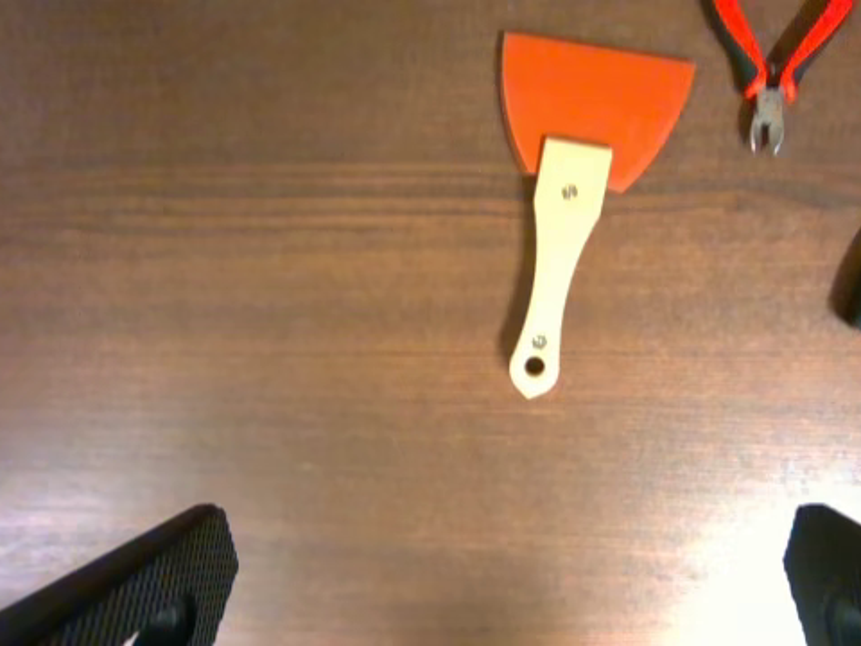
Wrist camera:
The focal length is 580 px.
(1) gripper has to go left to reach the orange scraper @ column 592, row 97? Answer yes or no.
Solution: no
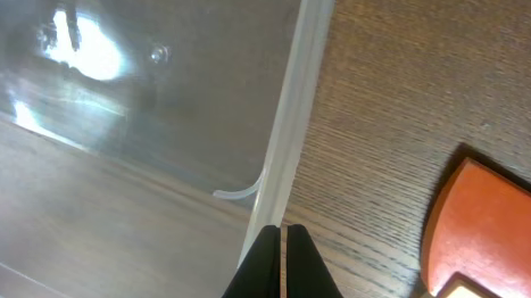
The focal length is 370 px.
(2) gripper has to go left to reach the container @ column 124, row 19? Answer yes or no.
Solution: yes
